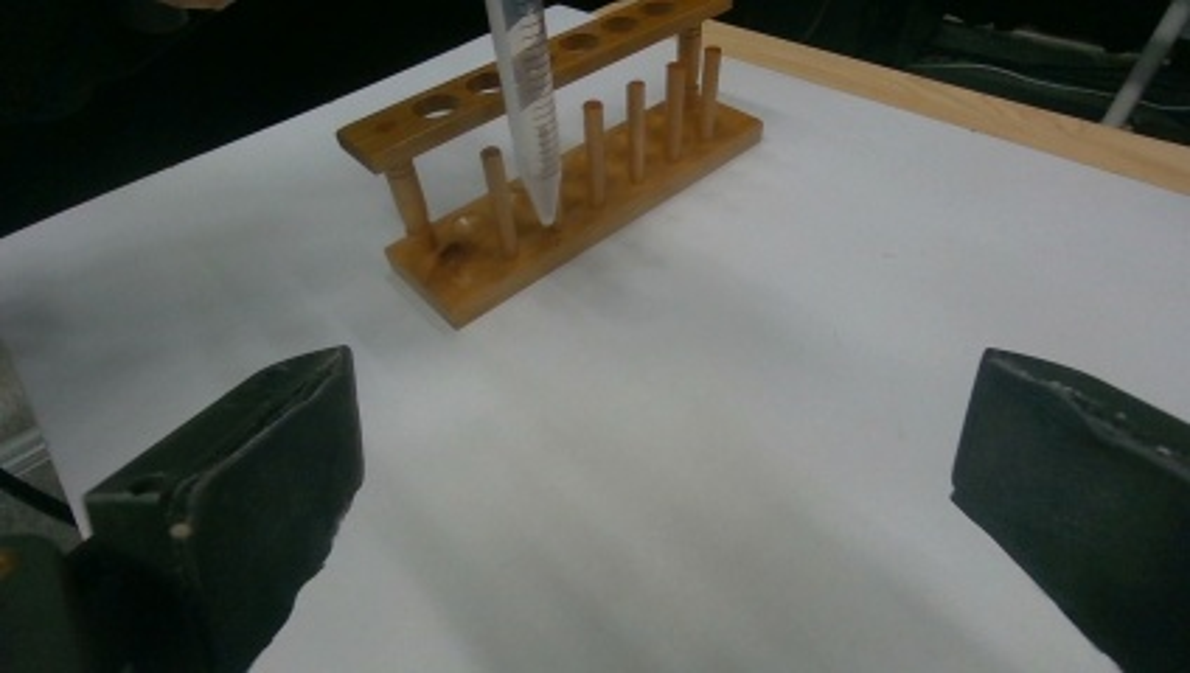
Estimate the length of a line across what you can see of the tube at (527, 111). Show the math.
True span ≈ 1.5 cm
Endpoints: (507, 114), (554, 108)
Span in the image = √((554 − 507)² + (114 − 108)²) = 47 px
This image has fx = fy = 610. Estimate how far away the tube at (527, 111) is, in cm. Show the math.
Distance = focal length × true span ÷ span in the image = 610 × 1.5 ÷ 47 = 19.5 cm
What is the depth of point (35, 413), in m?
0.282
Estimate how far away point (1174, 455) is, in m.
0.060
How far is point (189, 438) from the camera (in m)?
0.064
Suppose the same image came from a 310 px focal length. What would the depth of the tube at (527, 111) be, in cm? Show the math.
Distance = focal length × true span ÷ span in the image = 310 × 1.5 ÷ 47 = 9.9 cm
